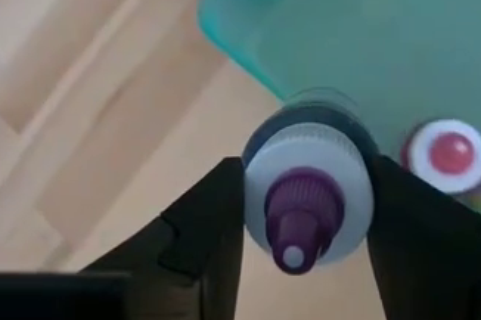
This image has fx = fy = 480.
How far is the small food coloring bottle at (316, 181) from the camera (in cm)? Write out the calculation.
Actual size ~ 2.3 cm
Edge pixels: (245, 184), (369, 179)
Size in the image = sqrt((369 - 245)**2 + (184 - 179)**2) = 124 px
Depth = focal length * actual size / size in the image = 480 * 2.3 / 124 = 8.9 cm
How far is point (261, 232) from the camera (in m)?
0.09
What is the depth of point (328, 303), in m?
0.27
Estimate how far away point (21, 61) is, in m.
0.36
